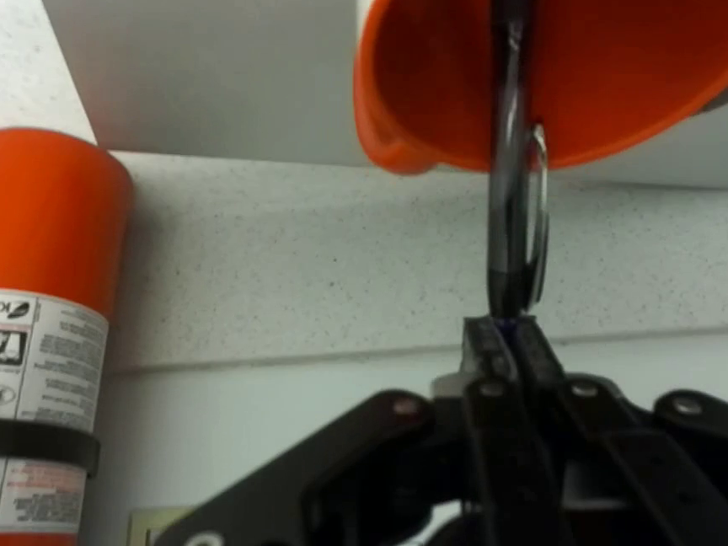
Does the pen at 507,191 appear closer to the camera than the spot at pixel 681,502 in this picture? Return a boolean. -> false
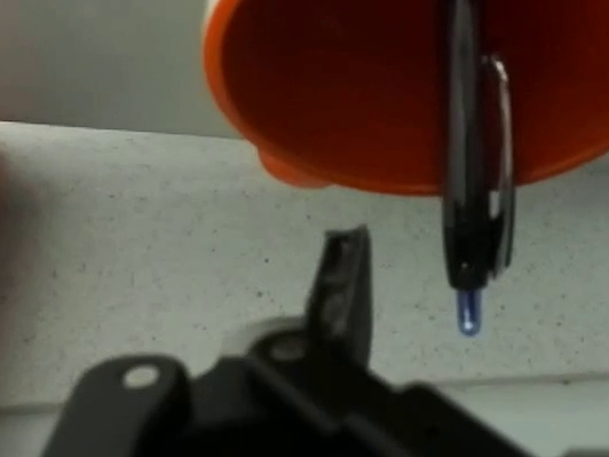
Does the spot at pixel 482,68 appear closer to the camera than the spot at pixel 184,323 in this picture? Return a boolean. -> true
